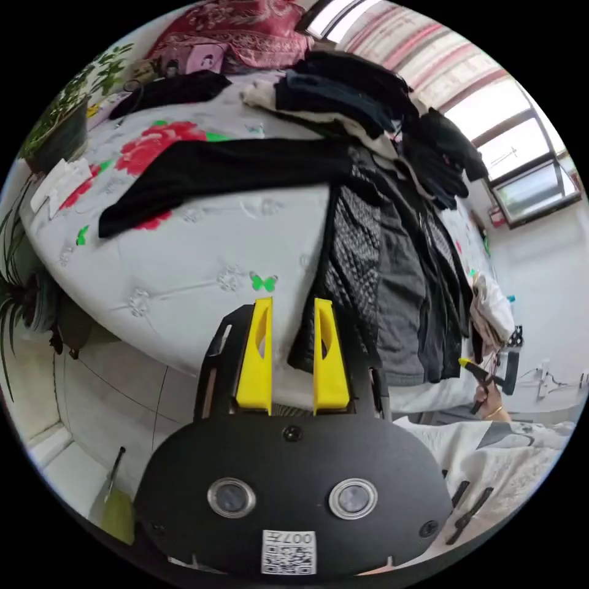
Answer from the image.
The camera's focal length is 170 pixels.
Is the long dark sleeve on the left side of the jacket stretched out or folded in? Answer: stretched out
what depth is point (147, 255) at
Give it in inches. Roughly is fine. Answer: The distance between the lens and point (147, 255) is 9 inches.
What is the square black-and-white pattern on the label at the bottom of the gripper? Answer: a QR code
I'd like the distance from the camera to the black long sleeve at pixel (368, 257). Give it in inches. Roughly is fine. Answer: Relative to the camera, the black long sleeve at pixel (368, 257) sits at a depth of 15 inches.
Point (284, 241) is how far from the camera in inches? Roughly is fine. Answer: The distance between the lens and point (284, 241) is 14 inches.
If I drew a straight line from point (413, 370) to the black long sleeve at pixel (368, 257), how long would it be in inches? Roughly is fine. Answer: The segment joining point (413, 370) and the black long sleeve at pixel (368, 257) has a length of 12 inches.
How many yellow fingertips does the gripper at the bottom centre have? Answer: two
